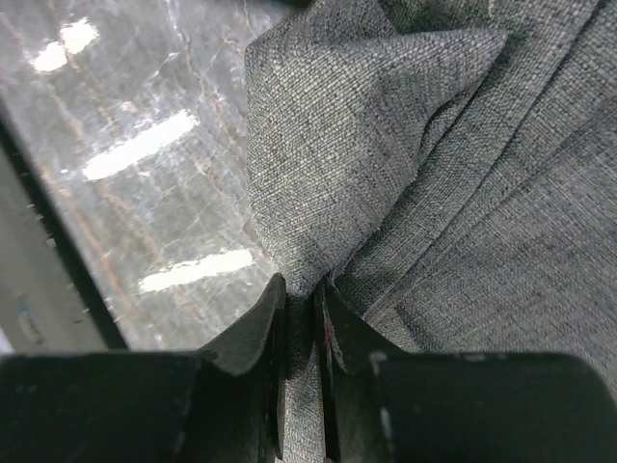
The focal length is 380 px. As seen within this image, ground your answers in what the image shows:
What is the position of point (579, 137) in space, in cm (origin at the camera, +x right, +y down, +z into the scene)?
(8.0, -2.8, 10.9)

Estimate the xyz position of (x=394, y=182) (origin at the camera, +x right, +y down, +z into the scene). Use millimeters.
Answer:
(26, -15, 112)

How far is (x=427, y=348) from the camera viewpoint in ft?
0.487

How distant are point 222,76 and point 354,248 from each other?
0.085m

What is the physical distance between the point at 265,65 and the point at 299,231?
1.88 inches

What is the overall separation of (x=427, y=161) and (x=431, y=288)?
48 millimetres

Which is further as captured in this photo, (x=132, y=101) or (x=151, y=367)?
(x=132, y=101)

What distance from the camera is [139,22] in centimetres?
15.5

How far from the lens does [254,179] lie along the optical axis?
11.8 centimetres

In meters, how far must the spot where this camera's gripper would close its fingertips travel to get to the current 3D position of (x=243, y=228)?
0.040

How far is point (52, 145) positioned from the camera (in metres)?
0.203

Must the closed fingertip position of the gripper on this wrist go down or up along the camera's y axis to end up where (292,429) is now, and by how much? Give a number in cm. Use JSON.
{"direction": "down", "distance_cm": 5.4}

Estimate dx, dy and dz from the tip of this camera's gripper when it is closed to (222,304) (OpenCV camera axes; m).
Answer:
(-0.041, 0.016, 0.042)

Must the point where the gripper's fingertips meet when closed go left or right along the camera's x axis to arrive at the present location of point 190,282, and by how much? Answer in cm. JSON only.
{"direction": "left", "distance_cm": 5.8}

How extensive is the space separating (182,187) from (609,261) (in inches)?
6.53

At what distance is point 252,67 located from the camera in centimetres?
10.5

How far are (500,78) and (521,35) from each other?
0.45 inches

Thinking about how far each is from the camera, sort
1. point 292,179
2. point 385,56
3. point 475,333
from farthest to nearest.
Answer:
point 475,333 → point 292,179 → point 385,56

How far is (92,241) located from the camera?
8.55 inches

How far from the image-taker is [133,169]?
18.4 cm

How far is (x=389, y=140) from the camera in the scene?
0.336 ft

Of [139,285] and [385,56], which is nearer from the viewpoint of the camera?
[385,56]

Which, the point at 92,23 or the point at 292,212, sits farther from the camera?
the point at 92,23

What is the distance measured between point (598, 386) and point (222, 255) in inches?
6.34

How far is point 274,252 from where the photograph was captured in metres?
0.125

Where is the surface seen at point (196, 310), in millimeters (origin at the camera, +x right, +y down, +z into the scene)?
(-59, 41, 200)

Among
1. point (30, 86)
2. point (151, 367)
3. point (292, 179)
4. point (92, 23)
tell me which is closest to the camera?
point (151, 367)
